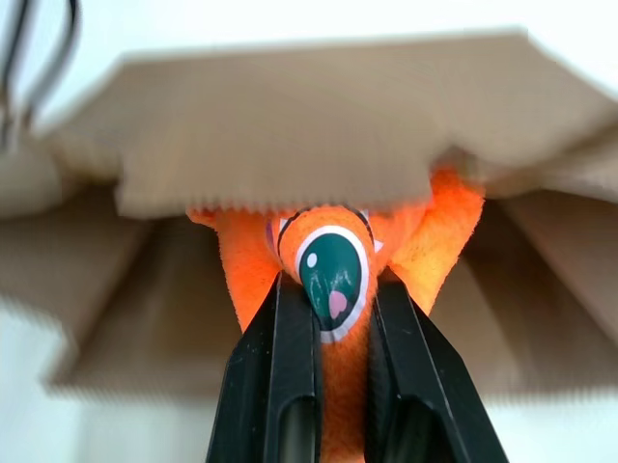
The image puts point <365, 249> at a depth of 7 cm.
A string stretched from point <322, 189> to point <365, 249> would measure 2 cm.
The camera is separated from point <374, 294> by 7 cm.
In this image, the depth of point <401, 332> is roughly 6 cm.
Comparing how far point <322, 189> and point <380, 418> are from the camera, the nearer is point <380, 418>.
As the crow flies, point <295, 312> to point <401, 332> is 2 cm.
